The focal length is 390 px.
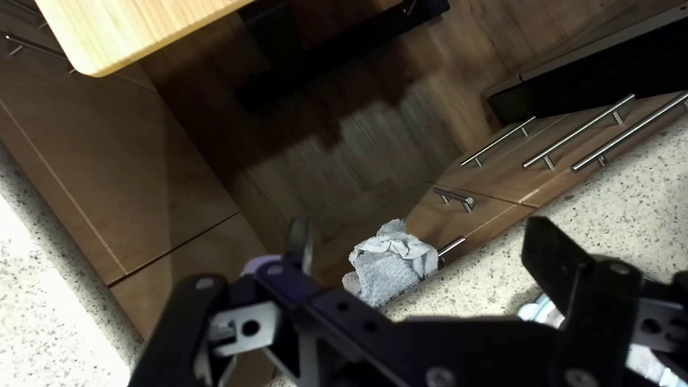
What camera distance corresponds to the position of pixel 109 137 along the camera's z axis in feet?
2.215

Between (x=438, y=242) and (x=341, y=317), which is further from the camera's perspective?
(x=438, y=242)

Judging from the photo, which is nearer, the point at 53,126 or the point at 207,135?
the point at 53,126

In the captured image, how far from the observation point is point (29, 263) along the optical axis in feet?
1.270

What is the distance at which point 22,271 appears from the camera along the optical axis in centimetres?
38.8

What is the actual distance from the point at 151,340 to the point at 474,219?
0.547 meters

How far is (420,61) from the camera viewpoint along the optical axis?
1.206m

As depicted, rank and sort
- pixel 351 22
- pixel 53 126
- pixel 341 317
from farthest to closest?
pixel 351 22 → pixel 53 126 → pixel 341 317

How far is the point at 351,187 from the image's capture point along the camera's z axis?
1.228 m

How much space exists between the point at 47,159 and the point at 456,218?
57.7 cm

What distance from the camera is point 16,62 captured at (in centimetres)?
55.6

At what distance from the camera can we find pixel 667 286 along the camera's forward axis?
0.118m

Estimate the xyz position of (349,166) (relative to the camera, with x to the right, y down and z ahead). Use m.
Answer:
(0.007, -0.087, 1.223)

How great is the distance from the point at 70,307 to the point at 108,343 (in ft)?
0.171

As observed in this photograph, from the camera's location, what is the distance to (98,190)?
55.0cm

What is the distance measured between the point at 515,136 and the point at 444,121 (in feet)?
0.999

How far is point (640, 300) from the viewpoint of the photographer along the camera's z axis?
0.102 m

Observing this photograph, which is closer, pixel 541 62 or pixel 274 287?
pixel 274 287

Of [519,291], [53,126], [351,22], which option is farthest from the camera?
[351,22]

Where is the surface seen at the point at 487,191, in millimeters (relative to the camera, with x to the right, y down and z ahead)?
(241, -5, 678)

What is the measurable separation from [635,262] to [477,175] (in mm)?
428

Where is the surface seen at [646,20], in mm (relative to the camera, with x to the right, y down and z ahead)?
(437, -253, 576)

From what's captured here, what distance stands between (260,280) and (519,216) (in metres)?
0.453
